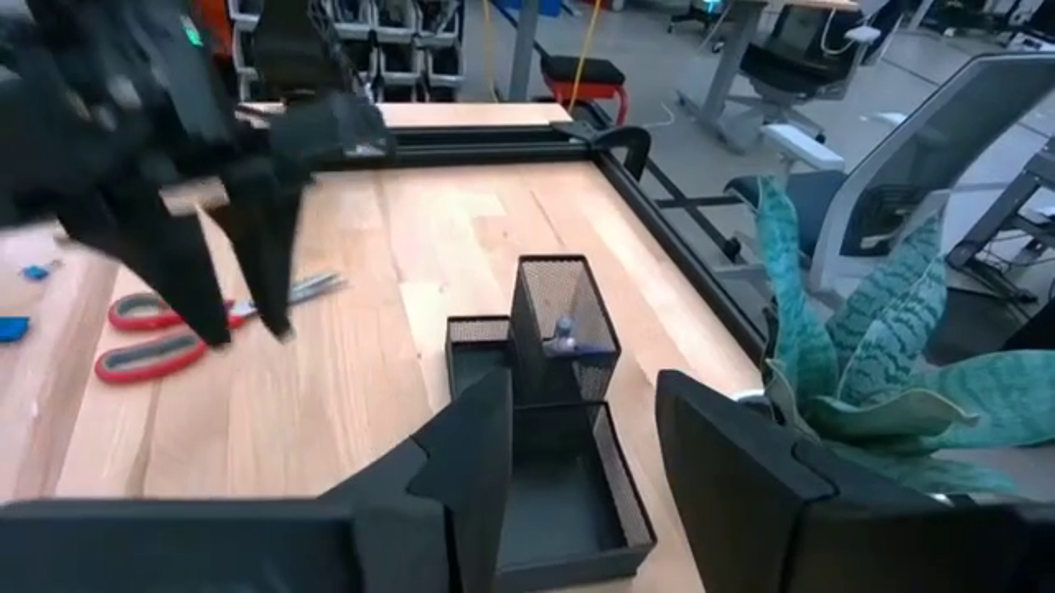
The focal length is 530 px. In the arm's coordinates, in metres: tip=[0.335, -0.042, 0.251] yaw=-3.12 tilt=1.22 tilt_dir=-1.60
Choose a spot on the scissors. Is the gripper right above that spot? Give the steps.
Scissors: pixel (137, 363)
Spot straight below the gripper: below the image
Offset right in the image ≈ -0.276 m
Offset up in the image ≈ 0.196 m
Image right, in the arm's axes = (cos(yaw), sin(yaw)) = (cos(-3.12), sin(-3.12)) = (-1.000, -0.022)
Image up, in the arm's axes = (-sin(yaw), cos(yaw)) = (0.022, -1.000)
Move = offset right × image right + offset up × image up = -0.276 × (-1.000, -0.022) + 0.196 × (0.022, -1.000) = (0.280, -0.190) m
New position = tip + move = (0.335, -0.042) + (0.280, -0.190) = (0.615, -0.232) m
Length of the move = √(0.280² + (-0.190)²) = 0.338 m
Lined up (within 0.02 m)? 0.338 ≥ 0.02, so no
